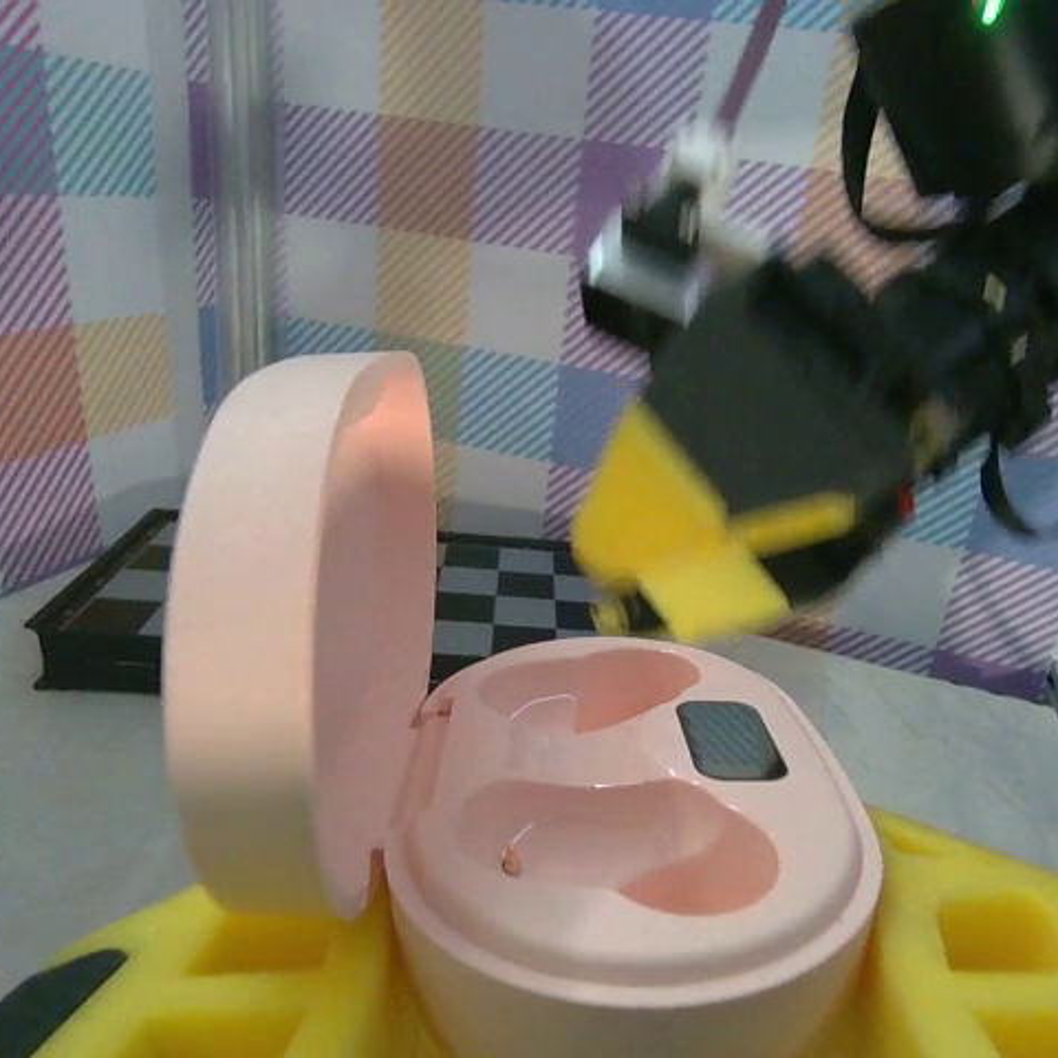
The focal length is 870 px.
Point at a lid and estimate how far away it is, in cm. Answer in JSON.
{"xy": [296, 660], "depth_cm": 4.6}
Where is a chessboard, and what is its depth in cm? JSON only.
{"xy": [512, 594], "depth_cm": 59.2}
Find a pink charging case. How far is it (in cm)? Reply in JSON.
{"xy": [620, 847], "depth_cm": 6.4}
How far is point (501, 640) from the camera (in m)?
0.53
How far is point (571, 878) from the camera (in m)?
0.06
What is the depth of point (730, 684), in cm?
8.9
